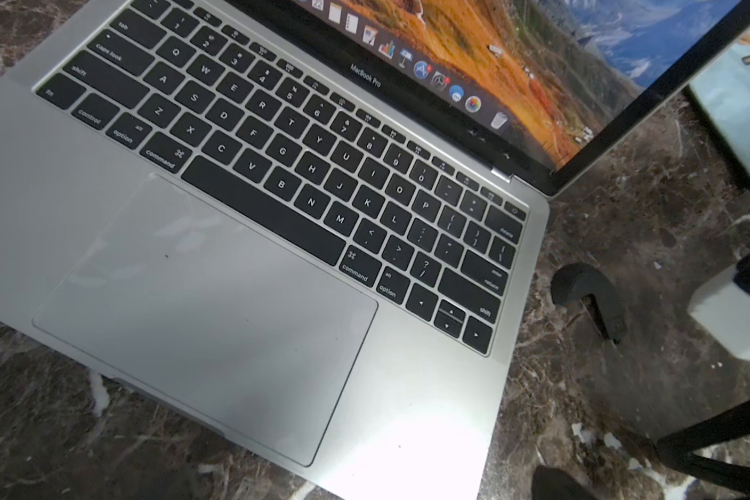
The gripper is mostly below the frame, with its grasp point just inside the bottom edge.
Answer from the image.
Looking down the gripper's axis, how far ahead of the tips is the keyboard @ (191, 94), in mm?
166 mm
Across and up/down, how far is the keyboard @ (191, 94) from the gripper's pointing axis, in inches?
4 in left; 3 in up
